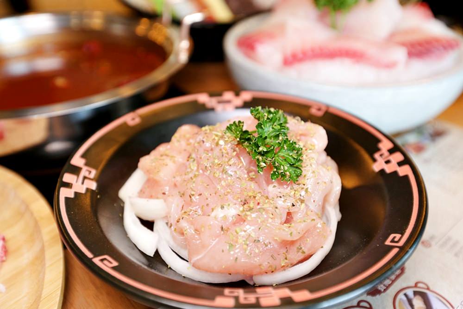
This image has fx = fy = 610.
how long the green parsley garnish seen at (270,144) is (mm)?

47 millimeters.

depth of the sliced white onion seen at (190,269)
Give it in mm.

325 millimeters.

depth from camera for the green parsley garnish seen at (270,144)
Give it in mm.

338 millimeters.

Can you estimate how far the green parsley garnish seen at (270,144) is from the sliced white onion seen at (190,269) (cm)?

8.1 centimeters.

